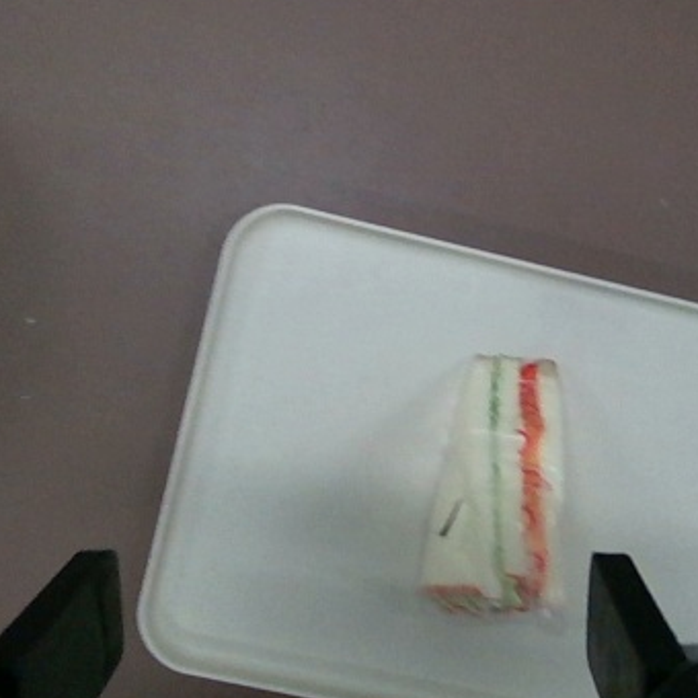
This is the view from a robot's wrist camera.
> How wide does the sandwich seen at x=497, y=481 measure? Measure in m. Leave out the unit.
0.069
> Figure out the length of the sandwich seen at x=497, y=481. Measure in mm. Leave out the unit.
136
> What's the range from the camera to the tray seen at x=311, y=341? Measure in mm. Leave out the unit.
450
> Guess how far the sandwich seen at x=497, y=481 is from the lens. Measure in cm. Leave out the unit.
41.5
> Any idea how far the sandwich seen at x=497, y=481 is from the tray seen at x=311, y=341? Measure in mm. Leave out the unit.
129
